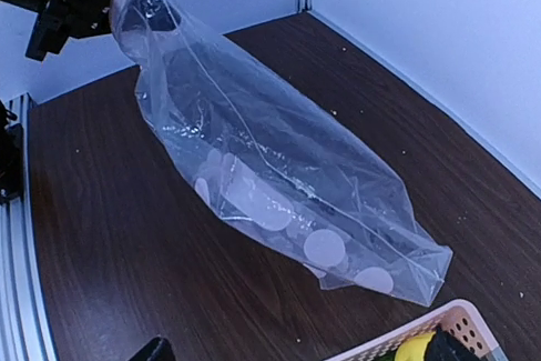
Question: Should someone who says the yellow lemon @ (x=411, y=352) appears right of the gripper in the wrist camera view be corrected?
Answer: no

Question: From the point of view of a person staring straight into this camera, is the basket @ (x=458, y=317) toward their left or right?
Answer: left

